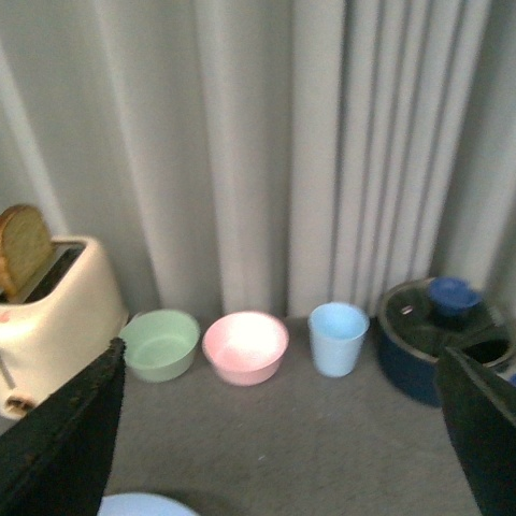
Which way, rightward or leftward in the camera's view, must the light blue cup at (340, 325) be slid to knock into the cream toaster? leftward
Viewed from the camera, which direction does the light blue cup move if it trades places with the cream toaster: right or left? left
